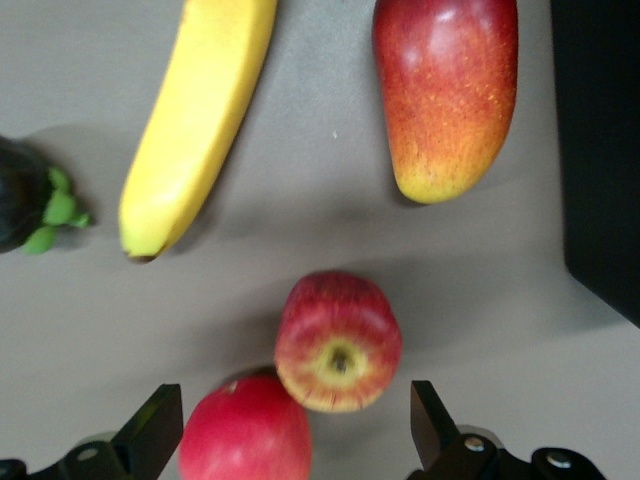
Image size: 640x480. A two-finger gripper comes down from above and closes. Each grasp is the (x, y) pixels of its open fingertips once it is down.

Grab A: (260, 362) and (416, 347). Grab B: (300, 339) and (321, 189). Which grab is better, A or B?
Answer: A

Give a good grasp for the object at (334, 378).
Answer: [[259, 337], [412, 324]]

